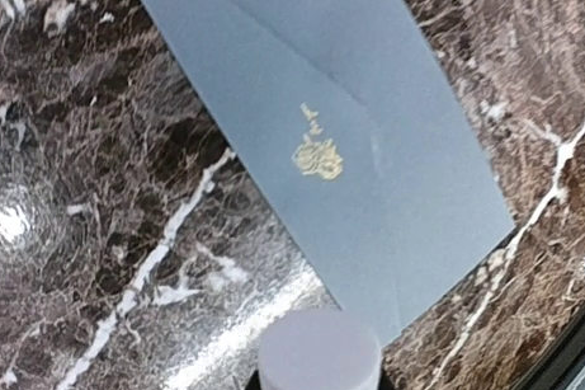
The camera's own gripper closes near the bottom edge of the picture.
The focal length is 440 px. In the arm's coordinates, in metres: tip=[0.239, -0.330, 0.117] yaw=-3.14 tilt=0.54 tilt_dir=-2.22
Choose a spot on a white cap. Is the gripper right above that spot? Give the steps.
White cap: at (317, 355)
Spot straight below the gripper: (241, 277)
Offset right in the image ≈ -0.010 m (measured parallel to the ground, though from here the point appears right of the landing spot)
Offset up in the image ≈ 0.023 m (measured parallel to the ground, though from here the point appears below the landing spot)
Image right, in the arm's axes = (cos(yaw), sin(yaw)) = (cos(-3.14), sin(-3.14)) = (-1.000, -0.002)
Image up, in the arm's axes = (-sin(yaw), cos(yaw)) = (0.002, -1.000)
Move = offset right × image right + offset up × image up = -0.010 × (-1.000, -0.002) + 0.023 × (0.002, -1.000) = (0.010, -0.023) m
Target = tip + move = (0.239, -0.330) + (0.010, -0.023) = (0.249, -0.353) m
Length of the move = √(0.010² + (-0.023)²) = 0.025 m
Lined up (within 0.02 m)? 0.025 ≥ 0.02, so no
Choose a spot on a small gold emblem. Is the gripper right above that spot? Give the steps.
Small gold emblem: at (315, 158)
Spot straight below the gripper: (241, 277)
Offset right in the image ≈ 0.034 m
Offset up in the image ≈ 0.052 m
Image right, in the arm's axes = (cos(yaw), sin(yaw)) = (cos(-3.14), sin(-3.14)) = (-1.000, -0.002)
Image up, in the arm's axes = (-sin(yaw), cos(yaw)) = (0.002, -1.000)
Move = offset right × image right + offset up × image up = 0.034 × (-1.000, -0.002) + 0.052 × (0.002, -1.000) = (-0.034, -0.052) m
Target = tip + move = (0.239, -0.330) + (-0.034, -0.052) = (0.205, -0.382) m
Length of the move = √((-0.034)² + (-0.052)²) = 0.062 m
Lined up (within 0.02 m)? 0.062 ≥ 0.02, so no
